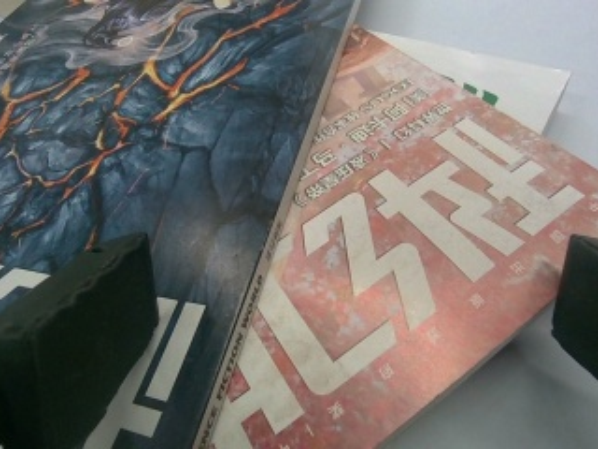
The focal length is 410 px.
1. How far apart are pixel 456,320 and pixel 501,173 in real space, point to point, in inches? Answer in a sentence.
I get 1.8 inches.
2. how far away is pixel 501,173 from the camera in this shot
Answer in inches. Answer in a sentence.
The camera is 4.3 inches from pixel 501,173.
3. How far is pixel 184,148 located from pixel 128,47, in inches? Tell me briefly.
About 3.0 inches, straight-line.
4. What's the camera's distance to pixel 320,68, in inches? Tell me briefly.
5.5 inches, roughly.
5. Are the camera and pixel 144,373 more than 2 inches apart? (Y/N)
Y
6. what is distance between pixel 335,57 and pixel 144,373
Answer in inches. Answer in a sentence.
They're about 4.5 inches apart.
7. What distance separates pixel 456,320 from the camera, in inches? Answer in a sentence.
Pixel 456,320 sits about 3.5 inches away.
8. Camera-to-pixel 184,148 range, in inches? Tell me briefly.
Around 5.1 inches.
